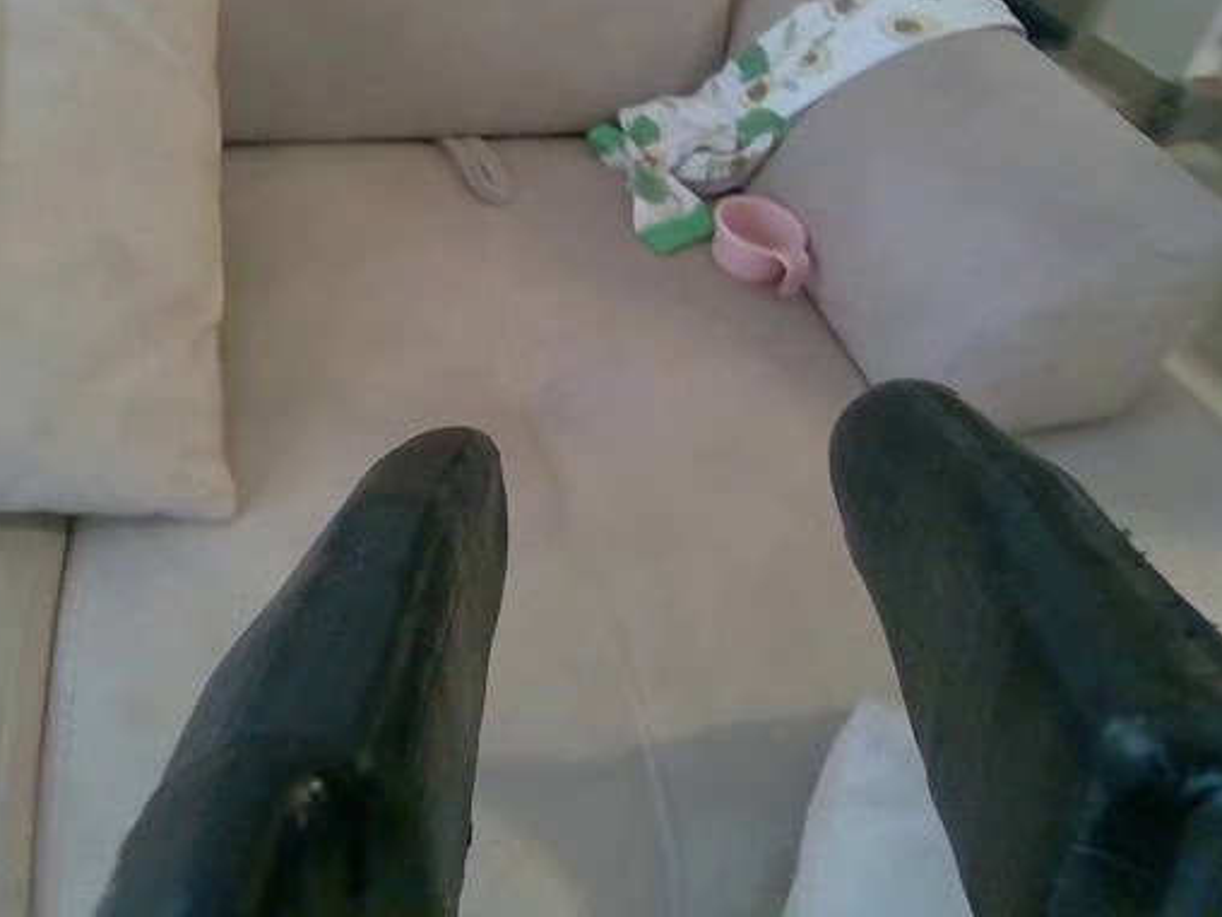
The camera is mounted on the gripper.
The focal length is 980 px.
Is the pink cup at (761, 241) more than 19 centimeters wide, edge to edge?
A) Yes
B) No
B
Which object lies further away from the lens, the pink cup at (761, 241) or the pillow at (18, 292)?
A) the pink cup
B) the pillow
A
